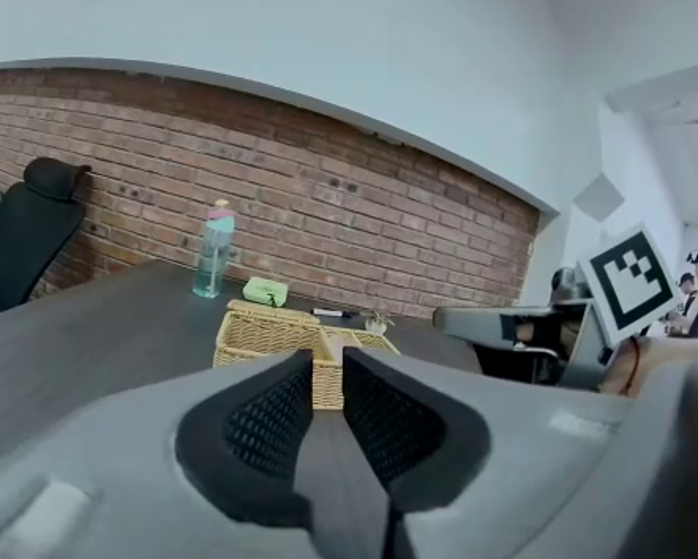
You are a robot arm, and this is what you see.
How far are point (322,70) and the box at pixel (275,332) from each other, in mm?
806 mm
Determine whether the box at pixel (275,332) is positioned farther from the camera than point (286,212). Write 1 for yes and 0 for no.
0
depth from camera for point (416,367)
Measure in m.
0.098 m
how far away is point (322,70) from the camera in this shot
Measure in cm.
59.7 cm
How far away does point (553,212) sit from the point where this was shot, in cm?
103.0 cm
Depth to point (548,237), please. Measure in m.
1.082 m
